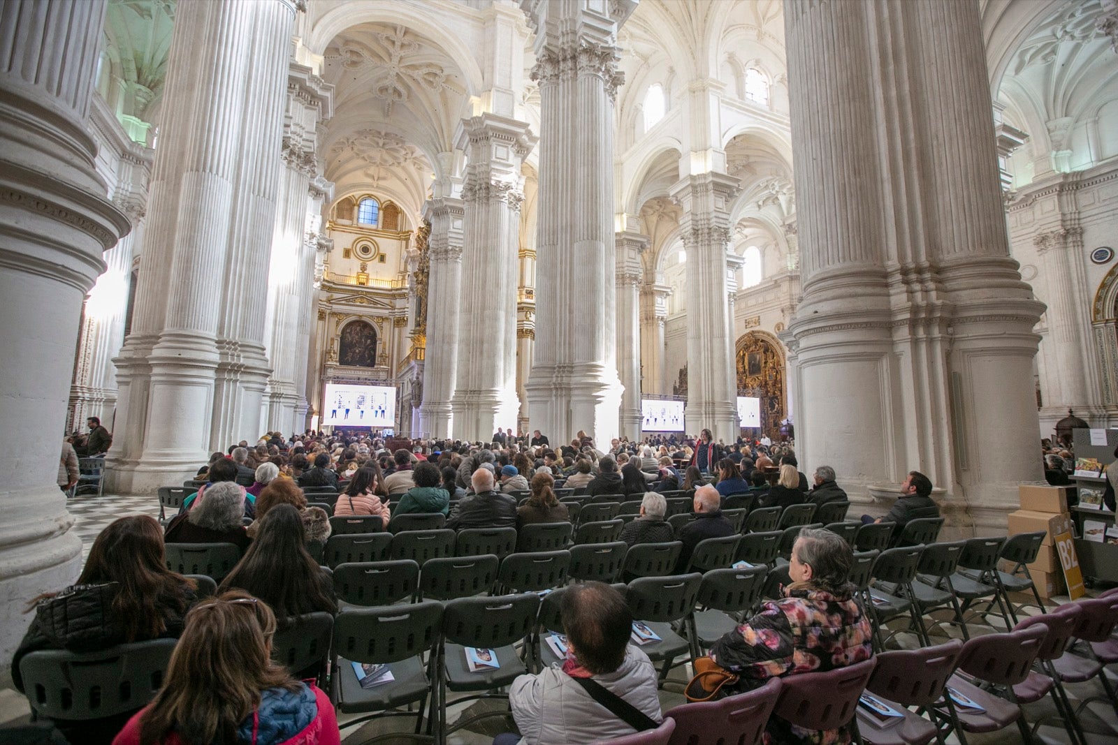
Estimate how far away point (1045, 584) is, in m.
4.324
